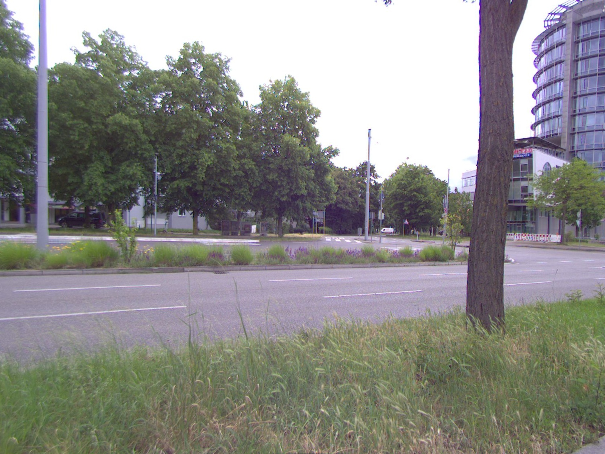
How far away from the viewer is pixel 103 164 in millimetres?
28695

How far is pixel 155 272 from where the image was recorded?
12.1 m

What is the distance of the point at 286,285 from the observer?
973 cm

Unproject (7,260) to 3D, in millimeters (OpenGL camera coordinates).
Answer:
(-8705, -949, -11272)

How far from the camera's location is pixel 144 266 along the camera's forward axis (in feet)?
41.0

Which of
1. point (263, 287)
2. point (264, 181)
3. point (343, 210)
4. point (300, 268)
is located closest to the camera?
point (263, 287)

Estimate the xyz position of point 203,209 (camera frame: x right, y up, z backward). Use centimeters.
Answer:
(-862, 143, -3280)

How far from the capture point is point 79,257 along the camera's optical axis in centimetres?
1202

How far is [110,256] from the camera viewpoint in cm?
1271

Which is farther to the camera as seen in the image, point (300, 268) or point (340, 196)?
point (340, 196)

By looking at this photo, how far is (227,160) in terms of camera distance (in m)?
29.8

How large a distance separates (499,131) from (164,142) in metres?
29.9

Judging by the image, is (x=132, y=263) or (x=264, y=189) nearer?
(x=132, y=263)

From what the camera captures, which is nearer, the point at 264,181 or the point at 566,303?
the point at 566,303

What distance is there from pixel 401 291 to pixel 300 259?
7095 millimetres

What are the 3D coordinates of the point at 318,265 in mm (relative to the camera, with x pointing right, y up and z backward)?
(668, -1537, -15314)

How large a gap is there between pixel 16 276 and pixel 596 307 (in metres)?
13.4

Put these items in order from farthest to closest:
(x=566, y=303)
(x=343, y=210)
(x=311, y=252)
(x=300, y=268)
1. (x=343, y=210)
2. (x=311, y=252)
3. (x=300, y=268)
4. (x=566, y=303)

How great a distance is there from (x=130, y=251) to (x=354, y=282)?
8.30 metres

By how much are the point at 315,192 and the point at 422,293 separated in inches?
1050

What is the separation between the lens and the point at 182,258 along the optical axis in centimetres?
1335

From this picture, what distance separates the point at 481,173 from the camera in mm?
4306

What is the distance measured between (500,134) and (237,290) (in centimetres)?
640
